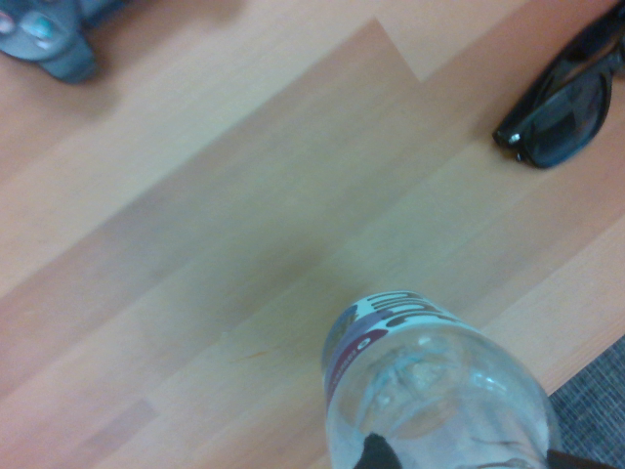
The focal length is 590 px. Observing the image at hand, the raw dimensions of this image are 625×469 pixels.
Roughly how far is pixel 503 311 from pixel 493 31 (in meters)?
0.172

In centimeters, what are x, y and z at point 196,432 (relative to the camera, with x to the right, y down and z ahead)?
(-6.9, 12.0, 35.1)

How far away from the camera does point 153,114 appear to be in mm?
332

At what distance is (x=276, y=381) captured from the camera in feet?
1.168

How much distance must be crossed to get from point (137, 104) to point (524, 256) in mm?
251

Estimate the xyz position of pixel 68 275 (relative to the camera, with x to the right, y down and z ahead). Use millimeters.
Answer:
(-136, 26, 332)

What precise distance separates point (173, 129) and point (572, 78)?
0.235 meters

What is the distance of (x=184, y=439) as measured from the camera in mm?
350

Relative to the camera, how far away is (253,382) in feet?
1.161

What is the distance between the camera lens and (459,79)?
35.9 centimetres

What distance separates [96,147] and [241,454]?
0.197 m

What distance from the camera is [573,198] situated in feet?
1.240

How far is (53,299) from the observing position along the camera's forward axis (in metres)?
0.332

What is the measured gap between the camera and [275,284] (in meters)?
0.352

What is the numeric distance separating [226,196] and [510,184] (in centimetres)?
17.6

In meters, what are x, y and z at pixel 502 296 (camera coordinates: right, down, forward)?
(0.119, 0.043, 0.374)

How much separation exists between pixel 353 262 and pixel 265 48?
135 mm

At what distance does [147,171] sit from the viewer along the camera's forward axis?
0.334 m
